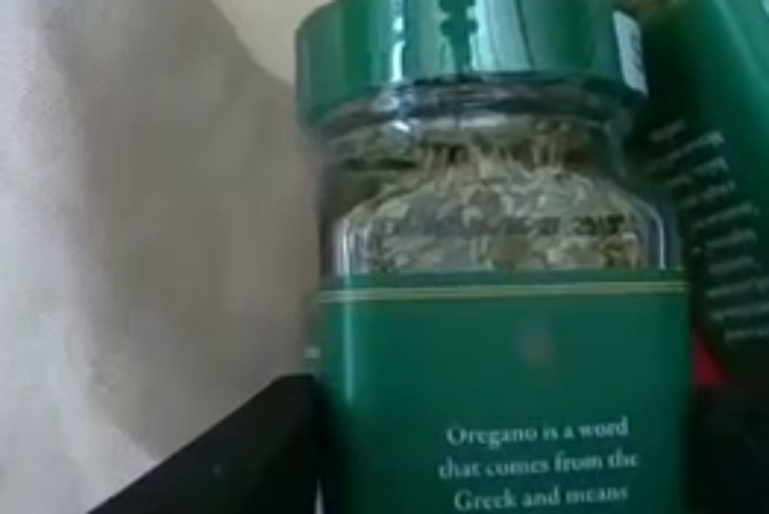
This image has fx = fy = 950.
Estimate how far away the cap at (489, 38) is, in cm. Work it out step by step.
Real size ~ 3.9 cm
Edge pixels: (296, 56), (635, 25)
Size in the image = sqrt((635 - 296)**2 + (56 - 25)**2) = 340 px
Distance = focal length * real size / size in the image = 950 * 3.9 / 340 = 10.9 cm
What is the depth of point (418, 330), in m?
0.10
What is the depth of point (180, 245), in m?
0.13
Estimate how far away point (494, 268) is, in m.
0.10
